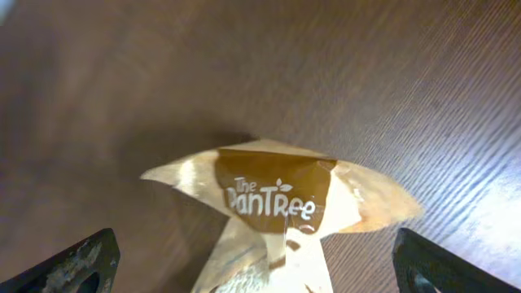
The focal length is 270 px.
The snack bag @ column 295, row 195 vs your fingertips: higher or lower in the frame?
Higher

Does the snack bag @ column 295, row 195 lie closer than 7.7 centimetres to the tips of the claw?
Yes

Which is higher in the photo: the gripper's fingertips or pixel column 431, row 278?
The gripper's fingertips

